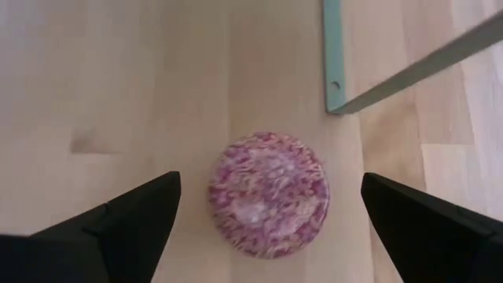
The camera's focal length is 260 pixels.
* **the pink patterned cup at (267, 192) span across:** 0.059 metres
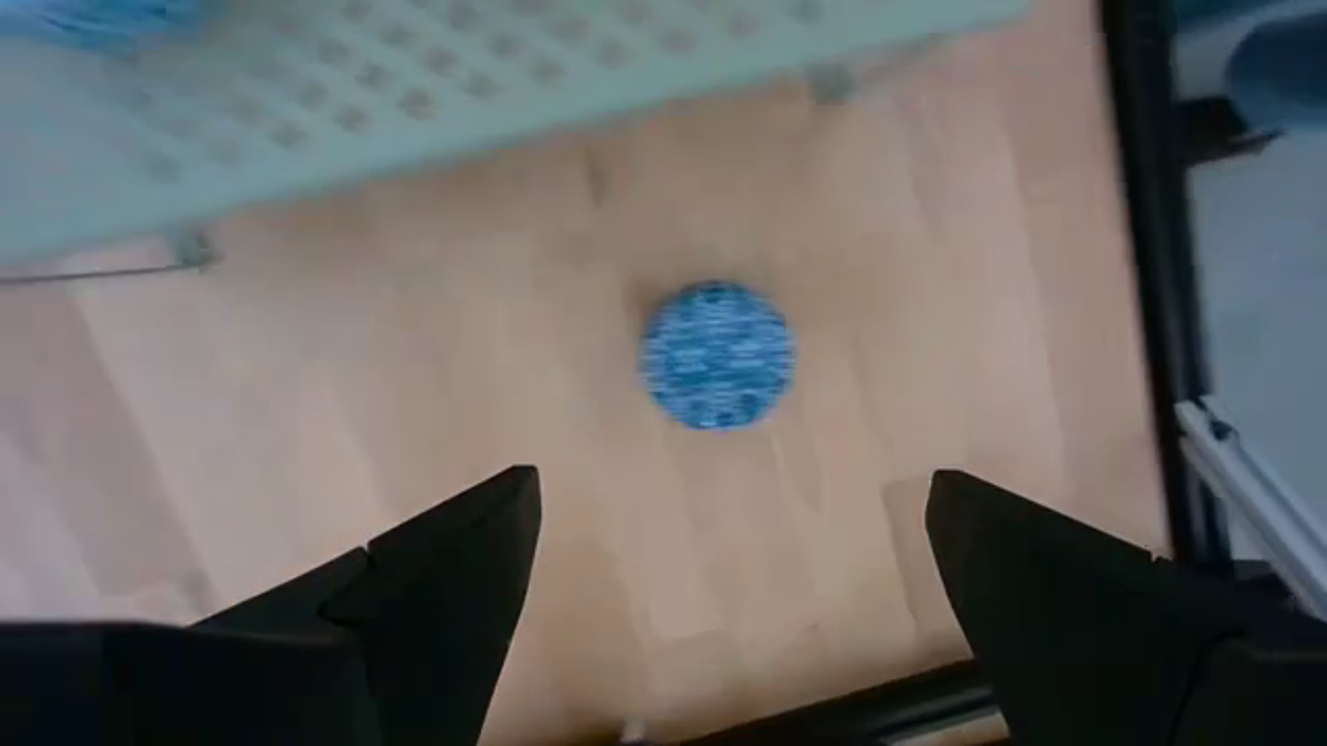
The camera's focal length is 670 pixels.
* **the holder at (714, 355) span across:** 0.063 metres
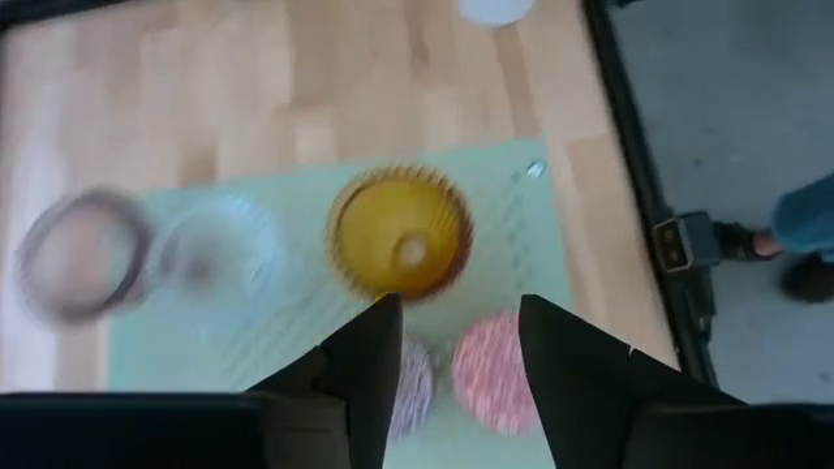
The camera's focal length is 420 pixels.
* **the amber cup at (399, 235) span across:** 0.068 metres
